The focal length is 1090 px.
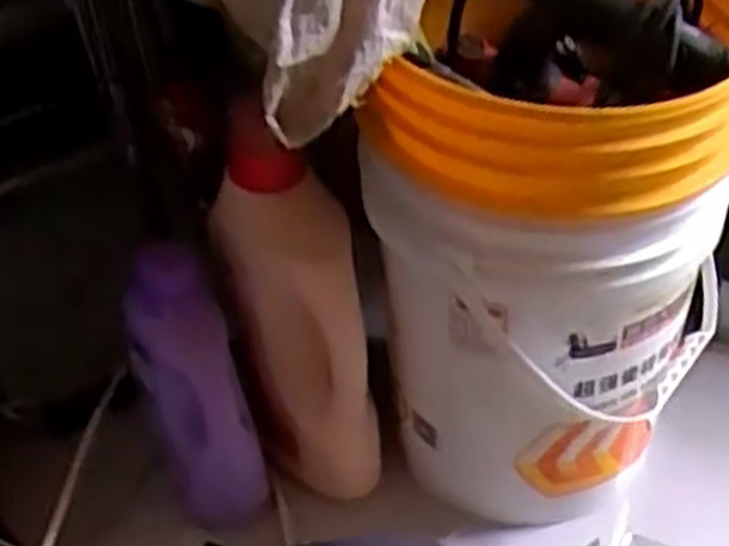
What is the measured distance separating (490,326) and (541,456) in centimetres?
16.6

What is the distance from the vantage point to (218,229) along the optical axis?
94.2cm

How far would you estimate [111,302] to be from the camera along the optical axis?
97.4 centimetres

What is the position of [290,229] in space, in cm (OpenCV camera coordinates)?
(-5.8, -3.5, 92.1)

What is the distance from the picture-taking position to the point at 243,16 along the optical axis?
74.9 centimetres

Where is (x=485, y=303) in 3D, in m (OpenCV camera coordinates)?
(0.094, 0.024, 0.840)

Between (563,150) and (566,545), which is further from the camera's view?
(566,545)

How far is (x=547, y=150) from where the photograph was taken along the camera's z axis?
0.718 metres

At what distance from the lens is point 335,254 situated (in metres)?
0.923

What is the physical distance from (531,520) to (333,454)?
7.81 inches

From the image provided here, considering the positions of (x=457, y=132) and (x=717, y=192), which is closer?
(x=457, y=132)

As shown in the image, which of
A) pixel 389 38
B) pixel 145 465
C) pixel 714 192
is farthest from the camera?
pixel 145 465

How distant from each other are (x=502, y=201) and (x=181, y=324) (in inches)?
12.16

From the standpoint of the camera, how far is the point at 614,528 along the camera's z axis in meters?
0.959

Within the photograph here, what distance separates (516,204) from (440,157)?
2.41 inches

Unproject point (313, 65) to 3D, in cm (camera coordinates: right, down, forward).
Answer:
(-2.8, -12.5, 69.0)

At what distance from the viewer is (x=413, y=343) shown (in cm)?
91.4

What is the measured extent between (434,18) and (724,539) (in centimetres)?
60.0

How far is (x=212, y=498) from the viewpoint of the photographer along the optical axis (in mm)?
1012

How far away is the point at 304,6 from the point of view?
677 mm

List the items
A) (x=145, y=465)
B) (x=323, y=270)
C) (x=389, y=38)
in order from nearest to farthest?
(x=389, y=38) < (x=323, y=270) < (x=145, y=465)

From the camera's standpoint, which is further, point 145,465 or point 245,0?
point 145,465

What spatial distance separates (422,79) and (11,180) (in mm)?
391
